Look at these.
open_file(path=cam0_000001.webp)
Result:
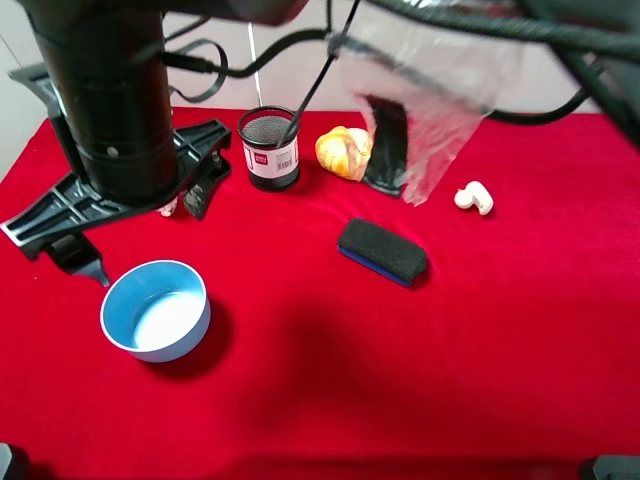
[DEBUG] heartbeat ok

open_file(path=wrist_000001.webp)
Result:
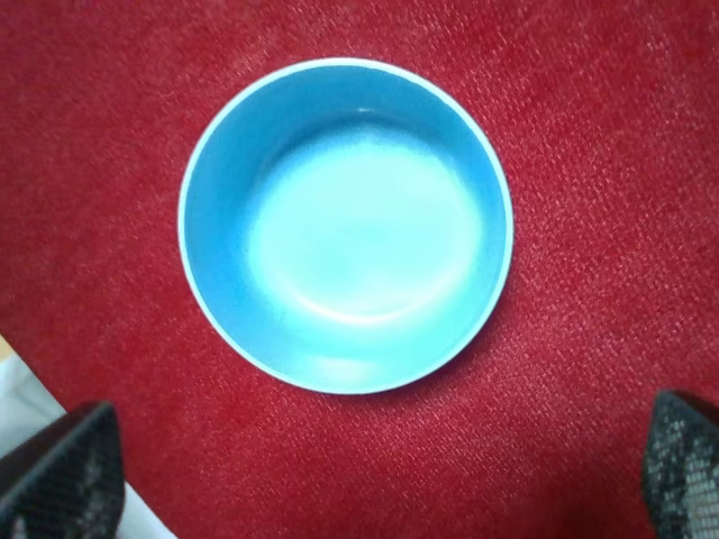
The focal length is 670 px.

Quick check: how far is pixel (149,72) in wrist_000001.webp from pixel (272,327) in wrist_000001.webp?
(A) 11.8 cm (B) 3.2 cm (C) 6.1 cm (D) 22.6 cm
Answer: A
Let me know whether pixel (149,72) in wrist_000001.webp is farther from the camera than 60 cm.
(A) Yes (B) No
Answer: B
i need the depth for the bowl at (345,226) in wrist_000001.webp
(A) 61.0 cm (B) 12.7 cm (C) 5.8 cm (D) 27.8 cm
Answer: D
